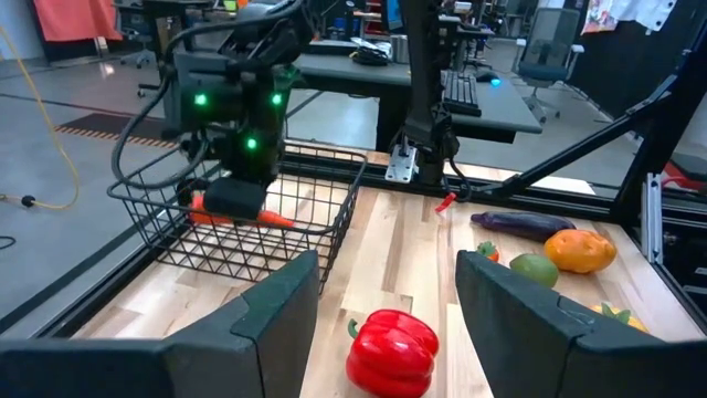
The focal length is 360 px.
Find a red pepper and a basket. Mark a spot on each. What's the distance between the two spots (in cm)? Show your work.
Red pepper: pixel (396, 343), depth: about 32.5 cm
Basket: pixel (241, 249), depth: about 49.3 cm
Offset in the image plane: about 20.5 cm
Depth offset = 49.3 - 32.5 = 16.8 cm
Distance = sqrt(offset in the image plane^2 + depth offset^2) = sqrt(20.5^2 + 16.8^2) = 26.5 cm
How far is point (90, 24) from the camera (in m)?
4.948
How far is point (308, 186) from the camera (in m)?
0.709
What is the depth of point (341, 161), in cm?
77.3
